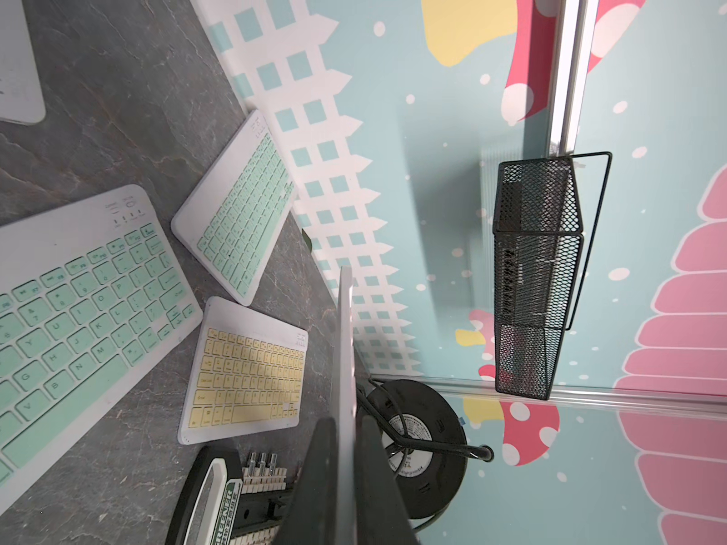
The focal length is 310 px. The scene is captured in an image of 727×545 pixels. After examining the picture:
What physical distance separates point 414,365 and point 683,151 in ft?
2.275

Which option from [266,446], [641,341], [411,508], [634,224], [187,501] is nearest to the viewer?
[187,501]

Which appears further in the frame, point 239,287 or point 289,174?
point 289,174

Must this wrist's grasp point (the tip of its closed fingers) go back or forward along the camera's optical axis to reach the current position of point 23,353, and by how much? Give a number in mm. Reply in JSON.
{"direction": "forward", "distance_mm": 97}

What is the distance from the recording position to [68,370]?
0.708ft

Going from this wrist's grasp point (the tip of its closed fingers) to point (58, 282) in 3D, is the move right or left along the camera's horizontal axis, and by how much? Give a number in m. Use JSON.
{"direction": "left", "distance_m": 0.220}

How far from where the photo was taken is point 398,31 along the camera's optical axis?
37.6cm

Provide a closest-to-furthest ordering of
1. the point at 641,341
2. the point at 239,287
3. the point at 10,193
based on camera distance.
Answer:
the point at 10,193 → the point at 239,287 → the point at 641,341

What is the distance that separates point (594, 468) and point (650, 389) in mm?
235

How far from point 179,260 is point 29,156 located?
13.8 cm

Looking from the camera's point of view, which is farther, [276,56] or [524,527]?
[524,527]

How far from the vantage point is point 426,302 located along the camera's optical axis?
2.368 feet

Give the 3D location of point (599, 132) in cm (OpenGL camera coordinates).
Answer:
(31.8, 17.9, -43.3)

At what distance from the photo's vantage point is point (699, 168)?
449 millimetres

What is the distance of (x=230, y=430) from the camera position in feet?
1.213

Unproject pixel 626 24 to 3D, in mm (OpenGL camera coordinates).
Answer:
(290, 259, -352)

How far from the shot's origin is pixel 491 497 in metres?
0.754

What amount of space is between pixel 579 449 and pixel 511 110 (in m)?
0.765

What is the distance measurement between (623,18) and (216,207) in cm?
50.3

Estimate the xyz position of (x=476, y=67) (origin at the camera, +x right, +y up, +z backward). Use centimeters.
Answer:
(14.3, 24.6, -39.4)

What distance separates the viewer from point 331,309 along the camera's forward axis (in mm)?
685

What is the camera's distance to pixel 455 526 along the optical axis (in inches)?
28.87

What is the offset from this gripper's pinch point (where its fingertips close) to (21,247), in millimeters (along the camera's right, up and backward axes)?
(-228, 64, -96)

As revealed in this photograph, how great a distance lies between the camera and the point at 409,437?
24.31 inches

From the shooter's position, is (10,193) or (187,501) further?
(187,501)

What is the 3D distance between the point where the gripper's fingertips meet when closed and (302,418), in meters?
0.499

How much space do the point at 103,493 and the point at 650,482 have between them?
983 mm
